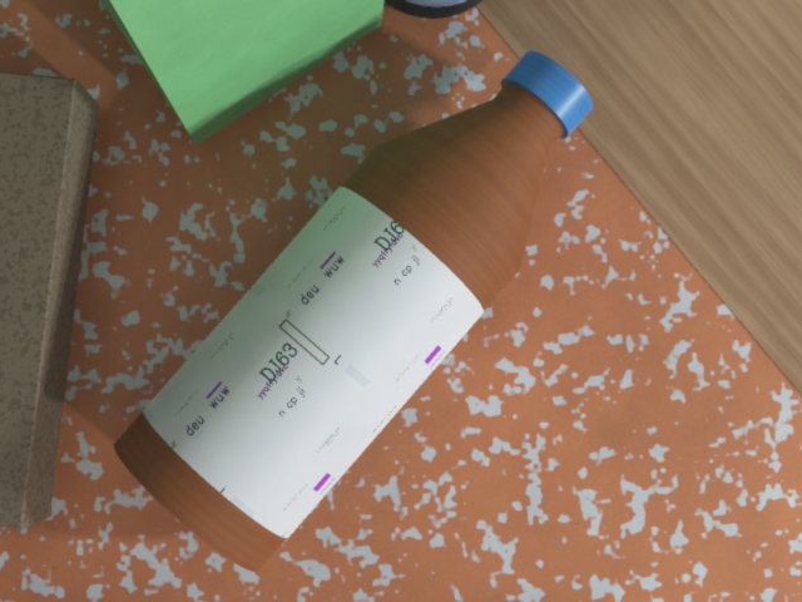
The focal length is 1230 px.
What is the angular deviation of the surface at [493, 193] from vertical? 58°
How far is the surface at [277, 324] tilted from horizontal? 29°
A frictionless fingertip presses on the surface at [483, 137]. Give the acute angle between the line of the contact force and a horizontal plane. 59°
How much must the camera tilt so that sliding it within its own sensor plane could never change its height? 5°
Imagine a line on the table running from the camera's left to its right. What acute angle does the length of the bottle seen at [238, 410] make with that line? 49°
